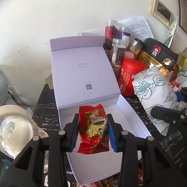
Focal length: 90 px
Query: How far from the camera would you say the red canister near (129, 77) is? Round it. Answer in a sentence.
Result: The z-distance from the camera to the red canister near (129, 77) is 32 cm.
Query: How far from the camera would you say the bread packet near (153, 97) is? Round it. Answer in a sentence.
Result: The z-distance from the camera to the bread packet near (153, 97) is 10 cm.
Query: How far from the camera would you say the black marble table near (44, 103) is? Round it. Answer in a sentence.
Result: The z-distance from the camera to the black marble table near (44, 103) is 33 cm.
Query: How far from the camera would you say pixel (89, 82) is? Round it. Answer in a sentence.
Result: The z-distance from the camera to pixel (89, 82) is 29 cm.
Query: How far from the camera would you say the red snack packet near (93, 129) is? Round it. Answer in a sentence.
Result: The z-distance from the camera to the red snack packet near (93, 129) is 10 cm.
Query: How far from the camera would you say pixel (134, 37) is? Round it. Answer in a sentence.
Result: The z-distance from the camera to pixel (134, 37) is 37 cm.
